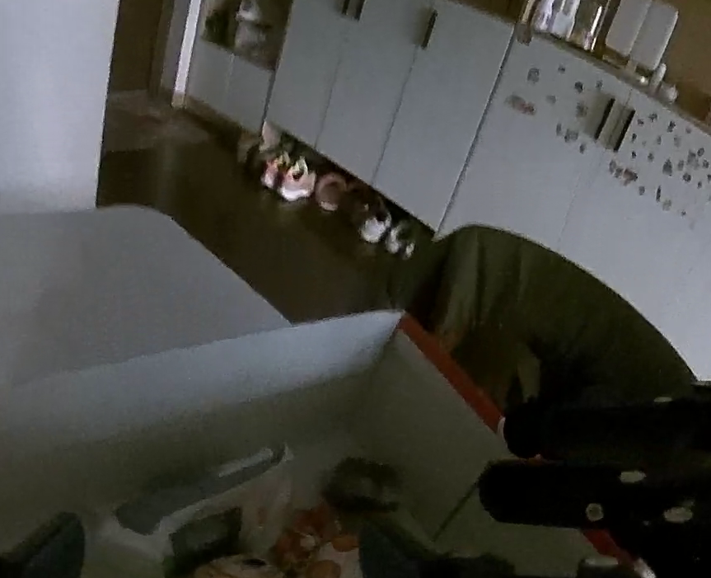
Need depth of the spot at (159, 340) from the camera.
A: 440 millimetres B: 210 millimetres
A
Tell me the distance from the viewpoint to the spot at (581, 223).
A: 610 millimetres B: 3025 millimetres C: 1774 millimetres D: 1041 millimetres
C
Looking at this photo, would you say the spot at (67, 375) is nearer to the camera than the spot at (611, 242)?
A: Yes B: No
A
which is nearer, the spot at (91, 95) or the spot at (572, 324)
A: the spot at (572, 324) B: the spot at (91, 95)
A
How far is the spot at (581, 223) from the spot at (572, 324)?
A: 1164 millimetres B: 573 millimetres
A
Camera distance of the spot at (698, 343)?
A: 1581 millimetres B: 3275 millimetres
A
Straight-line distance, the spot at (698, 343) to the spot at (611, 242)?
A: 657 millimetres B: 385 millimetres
B
